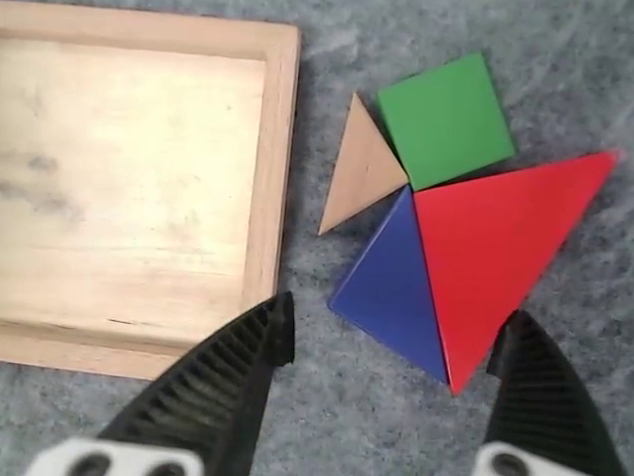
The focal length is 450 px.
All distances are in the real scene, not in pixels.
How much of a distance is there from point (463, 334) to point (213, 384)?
88mm

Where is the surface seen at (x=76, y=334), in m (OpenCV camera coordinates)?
(-0.084, 0.034, 0.162)

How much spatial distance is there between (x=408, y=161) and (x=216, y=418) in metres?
0.100

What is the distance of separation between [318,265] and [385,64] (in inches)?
2.87

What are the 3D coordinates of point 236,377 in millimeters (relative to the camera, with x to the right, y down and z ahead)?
(-17, 29, 95)

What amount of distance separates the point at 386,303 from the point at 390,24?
3.72 inches

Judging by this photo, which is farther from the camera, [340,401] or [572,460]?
[340,401]

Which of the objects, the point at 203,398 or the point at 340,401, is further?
the point at 340,401

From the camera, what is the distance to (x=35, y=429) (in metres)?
0.169

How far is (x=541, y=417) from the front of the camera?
0.089m

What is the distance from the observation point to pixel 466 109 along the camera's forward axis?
14.6 cm

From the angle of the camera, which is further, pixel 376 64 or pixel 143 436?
pixel 376 64

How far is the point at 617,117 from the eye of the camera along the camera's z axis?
5.89 inches

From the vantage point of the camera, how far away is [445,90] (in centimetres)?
14.6

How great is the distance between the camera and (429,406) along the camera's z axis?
0.518 ft

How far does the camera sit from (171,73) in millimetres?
160

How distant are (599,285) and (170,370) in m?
0.139

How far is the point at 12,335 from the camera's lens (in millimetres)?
159

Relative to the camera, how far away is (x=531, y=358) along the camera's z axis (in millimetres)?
108

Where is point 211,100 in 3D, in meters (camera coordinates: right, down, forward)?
(-0.037, -0.048, 0.160)

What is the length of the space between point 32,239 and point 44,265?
10 millimetres
